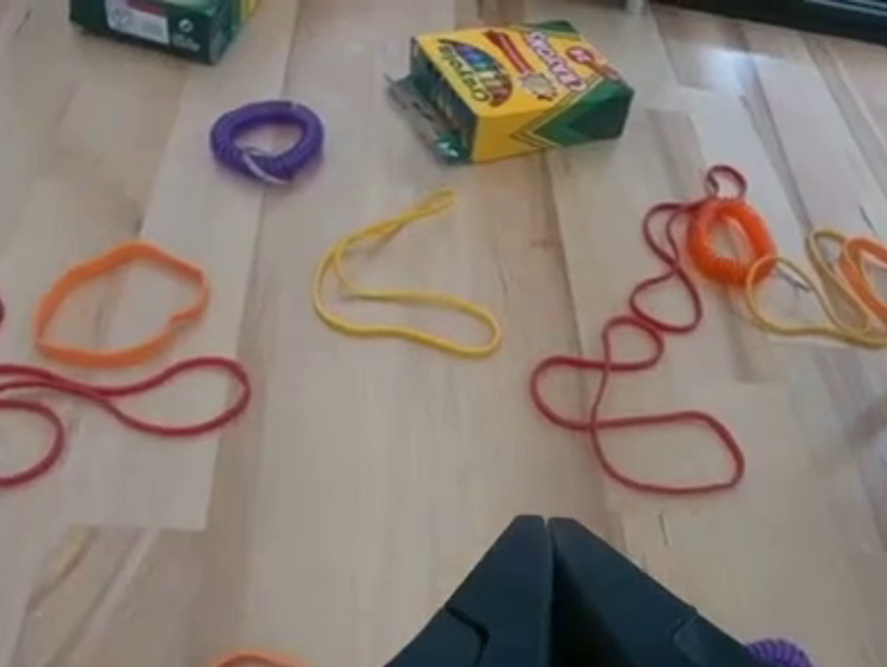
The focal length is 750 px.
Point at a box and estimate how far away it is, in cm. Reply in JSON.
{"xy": [508, 90], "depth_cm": 37.0}
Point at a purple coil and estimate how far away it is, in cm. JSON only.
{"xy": [249, 162], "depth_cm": 33.4}
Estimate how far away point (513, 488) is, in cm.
27.2
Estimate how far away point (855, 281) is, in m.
0.379
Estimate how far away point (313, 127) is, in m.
0.356
